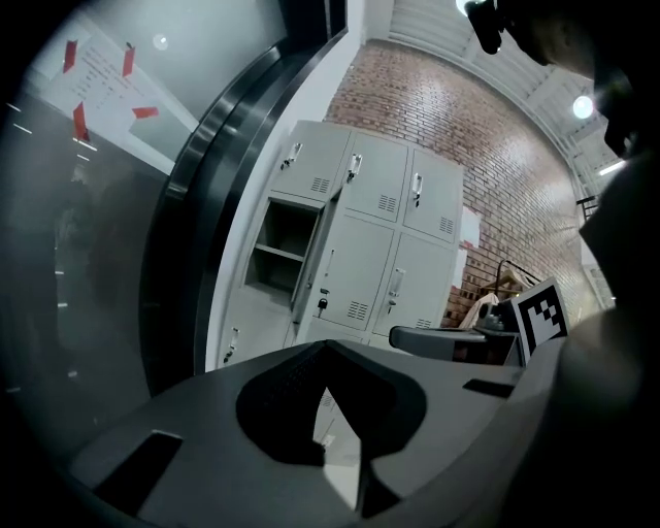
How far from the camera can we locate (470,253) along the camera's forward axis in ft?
3.331

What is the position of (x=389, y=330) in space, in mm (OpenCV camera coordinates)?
(242, 277, 581)

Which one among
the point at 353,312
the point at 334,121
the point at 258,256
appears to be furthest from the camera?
the point at 334,121

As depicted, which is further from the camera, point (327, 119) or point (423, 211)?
point (327, 119)

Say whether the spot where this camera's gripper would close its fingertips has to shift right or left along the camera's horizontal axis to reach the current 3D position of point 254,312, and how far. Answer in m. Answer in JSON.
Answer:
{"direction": "left", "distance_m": 0.322}

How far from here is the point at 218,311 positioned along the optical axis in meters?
0.564

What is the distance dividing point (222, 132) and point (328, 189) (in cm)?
42.6

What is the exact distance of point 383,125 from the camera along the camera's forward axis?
41.86 inches

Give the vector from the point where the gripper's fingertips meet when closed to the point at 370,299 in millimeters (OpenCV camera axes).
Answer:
(152, 91, 477)

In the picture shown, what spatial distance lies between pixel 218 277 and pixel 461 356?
69.7 centimetres

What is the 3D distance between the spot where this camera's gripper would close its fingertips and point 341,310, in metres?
0.497

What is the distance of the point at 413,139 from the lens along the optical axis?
105.2 centimetres

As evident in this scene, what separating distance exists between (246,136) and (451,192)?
86.5 centimetres

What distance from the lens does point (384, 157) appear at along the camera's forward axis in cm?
61.1

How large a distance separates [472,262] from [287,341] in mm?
1451

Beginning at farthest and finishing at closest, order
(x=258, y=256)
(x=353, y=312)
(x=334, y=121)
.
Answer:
(x=334, y=121), (x=258, y=256), (x=353, y=312)

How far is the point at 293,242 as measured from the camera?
89.0 centimetres

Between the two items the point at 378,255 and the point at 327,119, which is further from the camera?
the point at 327,119

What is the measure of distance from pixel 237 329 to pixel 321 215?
0.605m

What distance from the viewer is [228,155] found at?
32.9 centimetres

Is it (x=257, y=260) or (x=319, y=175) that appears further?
(x=257, y=260)

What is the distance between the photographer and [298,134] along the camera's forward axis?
2.057 feet

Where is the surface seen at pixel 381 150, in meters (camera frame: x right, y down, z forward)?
(0.239, -0.525, 0.613)

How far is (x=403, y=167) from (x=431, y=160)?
181 mm

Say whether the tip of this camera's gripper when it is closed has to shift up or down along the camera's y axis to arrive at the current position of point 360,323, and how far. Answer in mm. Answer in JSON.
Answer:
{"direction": "down", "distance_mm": 187}

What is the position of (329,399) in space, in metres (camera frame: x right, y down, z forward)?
(-0.001, 0.626, 0.574)

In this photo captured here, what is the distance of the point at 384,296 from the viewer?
0.587m
